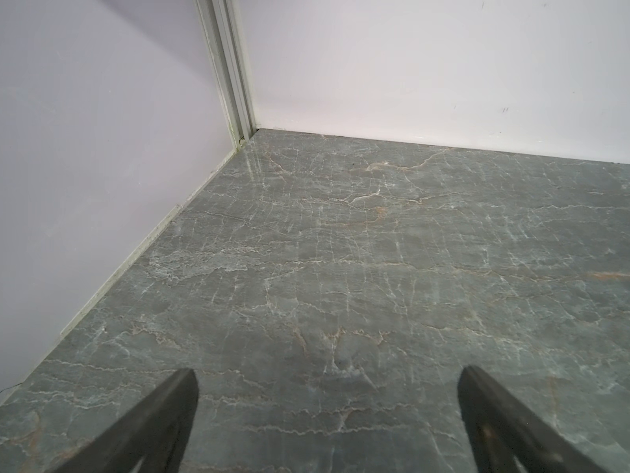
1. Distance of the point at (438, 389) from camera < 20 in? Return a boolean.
True
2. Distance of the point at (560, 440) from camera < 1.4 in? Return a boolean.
False
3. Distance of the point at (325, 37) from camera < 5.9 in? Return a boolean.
False
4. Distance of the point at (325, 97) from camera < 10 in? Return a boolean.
False
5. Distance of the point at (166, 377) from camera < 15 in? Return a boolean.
True
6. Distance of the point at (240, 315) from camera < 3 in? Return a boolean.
False
